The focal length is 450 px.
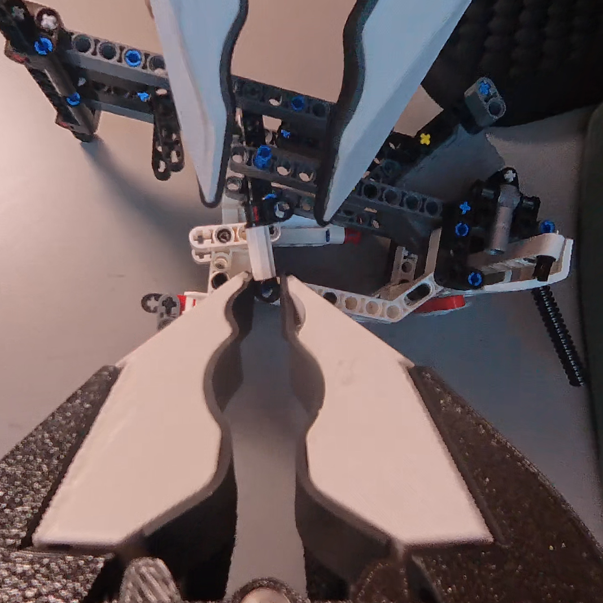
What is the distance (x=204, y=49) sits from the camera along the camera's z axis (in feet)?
0.36

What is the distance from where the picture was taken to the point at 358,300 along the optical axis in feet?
0.55

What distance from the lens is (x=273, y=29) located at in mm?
263

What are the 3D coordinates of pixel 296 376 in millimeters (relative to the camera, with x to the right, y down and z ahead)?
(-2, 20, 114)

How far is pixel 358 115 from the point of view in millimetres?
119

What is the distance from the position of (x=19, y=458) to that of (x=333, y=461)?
52 millimetres

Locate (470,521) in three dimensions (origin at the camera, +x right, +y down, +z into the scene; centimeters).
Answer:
(2.4, 3.3, 6.7)

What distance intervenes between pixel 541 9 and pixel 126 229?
0.27 m

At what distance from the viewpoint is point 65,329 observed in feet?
0.60

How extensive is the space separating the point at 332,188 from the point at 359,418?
0.234 ft

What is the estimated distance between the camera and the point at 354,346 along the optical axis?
103 millimetres

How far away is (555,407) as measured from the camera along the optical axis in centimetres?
22.2

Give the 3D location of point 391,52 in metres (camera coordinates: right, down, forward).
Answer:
(0.020, -0.058, 0.113)

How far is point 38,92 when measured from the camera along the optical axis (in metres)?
0.22

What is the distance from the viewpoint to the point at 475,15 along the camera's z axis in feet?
0.90
